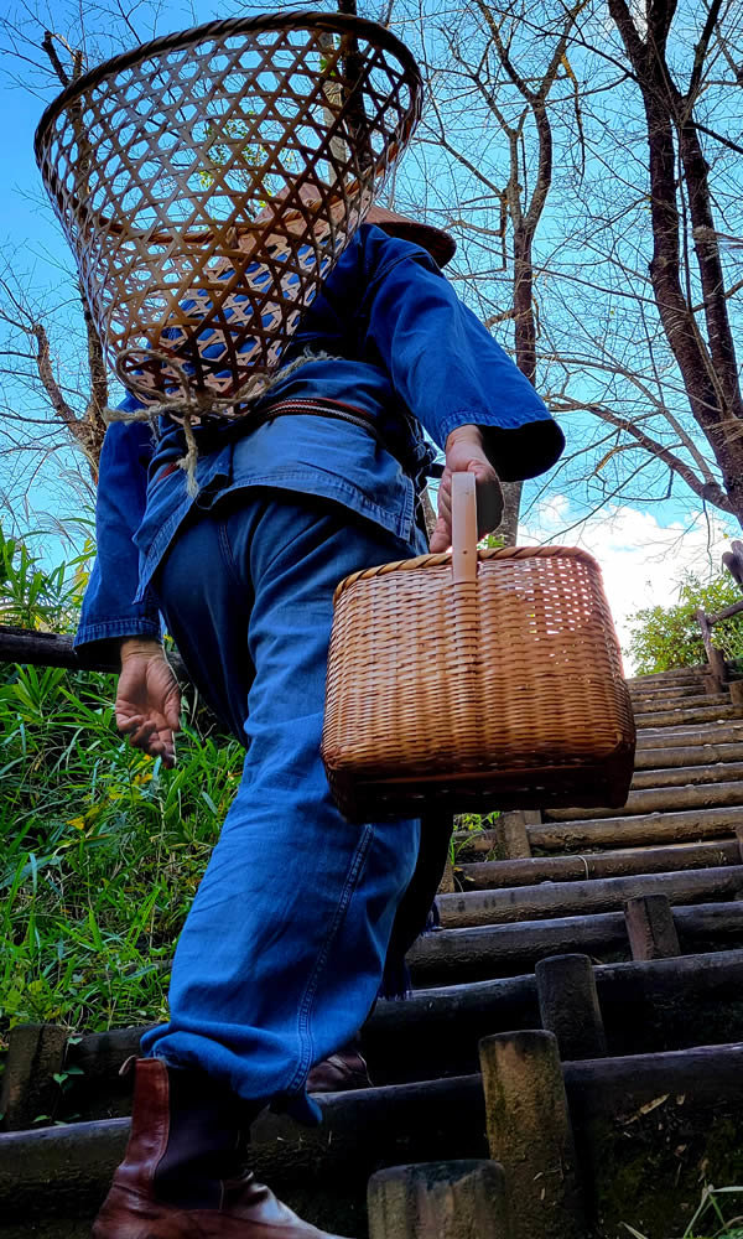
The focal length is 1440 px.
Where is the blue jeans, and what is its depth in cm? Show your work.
Position in the image: (281, 812)
Opposite edges: (271, 494), (296, 1114)
Size in the image = sqrt((296 - 271)^2 + (1114 - 494)^2) = 621 px
True size ≈ 77.9 cm
Distance from the camera = focal length * true size / size in the image = 1440 * 77.9 / 621 = 180.6 cm
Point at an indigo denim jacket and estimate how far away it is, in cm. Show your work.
Position in the image: (354, 366)
Opposite edges: (83, 604), (488, 332)
Size in the image = sqrt((488 - 83)^2 + (604 - 332)^2) = 488 px
True size ≈ 70.8 cm
Distance from the camera = focal length * true size / size in the image = 1440 * 70.8 / 488 = 208.9 cm
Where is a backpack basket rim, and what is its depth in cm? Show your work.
Position in the image: (227, 32)
Opposite edges: (45, 110), (375, 21)
Size in the image = sqrt((375 - 45)^2 + (110 - 21)^2) = 342 px
True size ≈ 45.2 cm
Distance from the camera = focal length * true size / size in the image = 1440 * 45.2 / 342 = 190.3 cm
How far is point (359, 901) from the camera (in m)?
1.800
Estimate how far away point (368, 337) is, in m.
2.192
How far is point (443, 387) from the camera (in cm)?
199.9
